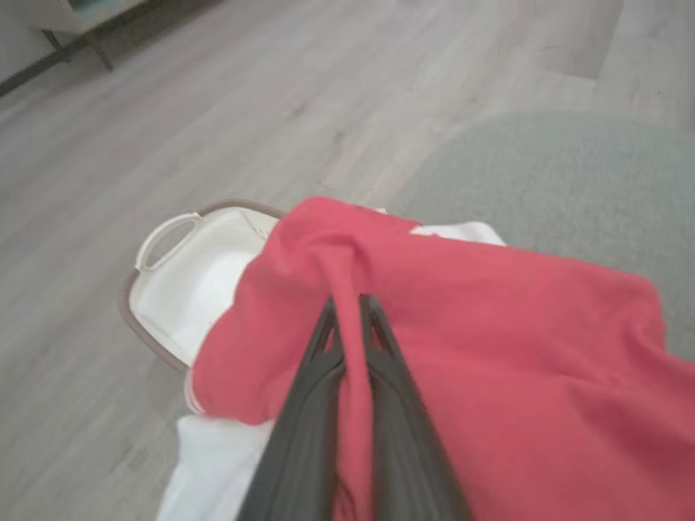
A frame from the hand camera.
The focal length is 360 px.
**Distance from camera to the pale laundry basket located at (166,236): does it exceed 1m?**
nope

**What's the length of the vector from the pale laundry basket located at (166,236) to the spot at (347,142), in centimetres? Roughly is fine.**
49cm

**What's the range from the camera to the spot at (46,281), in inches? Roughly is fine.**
28in

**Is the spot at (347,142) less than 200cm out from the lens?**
yep

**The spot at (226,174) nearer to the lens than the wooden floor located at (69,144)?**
yep

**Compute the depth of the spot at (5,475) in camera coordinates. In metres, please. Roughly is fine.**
0.49m

